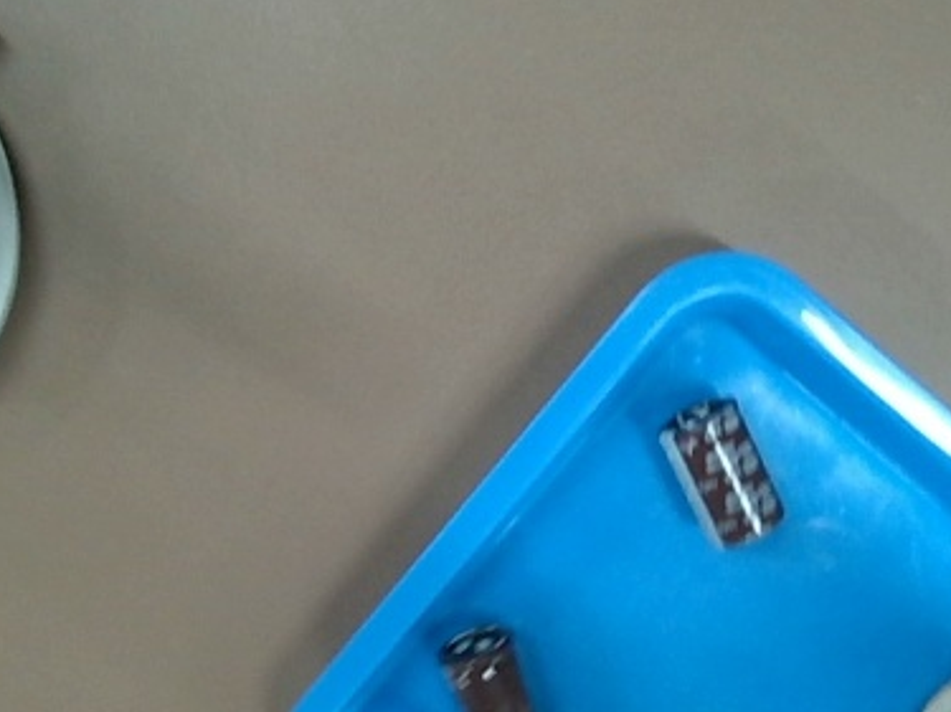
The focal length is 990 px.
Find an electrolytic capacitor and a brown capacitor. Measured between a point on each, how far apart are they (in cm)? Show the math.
Electrolytic capacitor: pixel (708, 444), depth ≈ 33.3 cm
Brown capacitor: pixel (483, 662), depth ≈ 35.9 cm
Difference across the image ≈ 10.9 cm
Depth difference = 35.9 − 33.3 = 2.6 cm
Total distance = √(difference across the image² + depth difference²) = √(10.9² + 2.6²) = 11.2 cm
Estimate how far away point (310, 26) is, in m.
0.331
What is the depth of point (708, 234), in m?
0.345
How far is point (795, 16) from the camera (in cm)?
32.6
